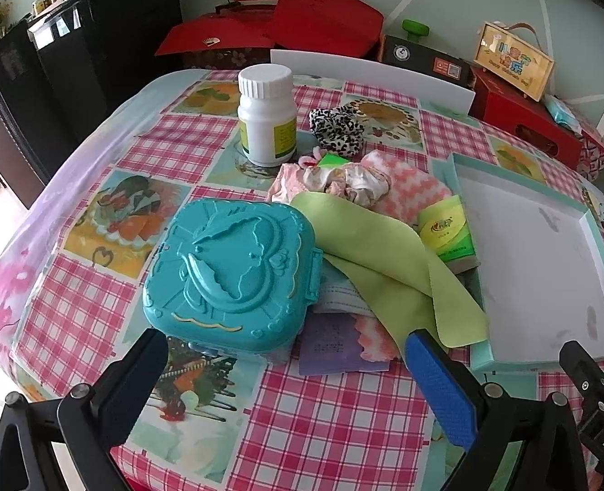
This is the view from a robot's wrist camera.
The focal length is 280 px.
Operator: Please identify which of the white bottle at [267, 116] and the point at [172, 295] is nearest the camera.
Robot: The point at [172, 295]
Operator: camera to the tissue pack at [448, 232] distance pls
(Unit: cm) A rough figure will do.
Robot: Around 20 centimetres
Operator: Under 20 centimetres from the camera, the teal case at [230, 275]?
Robot: Yes
Operator: Let me know the depth of the leopard scrunchie at [337, 128]. (Unit: cm) A rough figure will do.
Robot: Around 29 centimetres
Operator: Which is nearer in depth, the bench at [332, 430] or the point at [482, 218]?
Robot: The bench at [332, 430]
